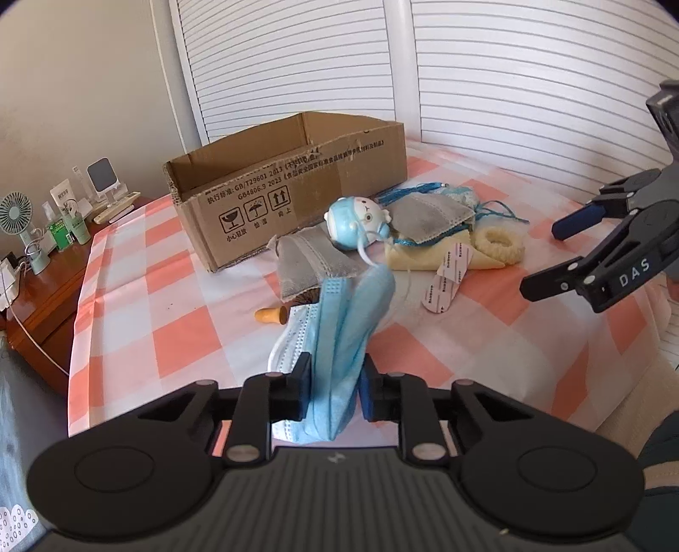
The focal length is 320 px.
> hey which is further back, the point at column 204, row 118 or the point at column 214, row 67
point at column 204, row 118
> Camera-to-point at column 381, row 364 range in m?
0.19
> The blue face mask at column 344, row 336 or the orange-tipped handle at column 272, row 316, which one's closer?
blue face mask
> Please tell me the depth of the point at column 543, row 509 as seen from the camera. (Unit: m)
0.04
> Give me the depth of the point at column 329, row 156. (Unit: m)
0.29
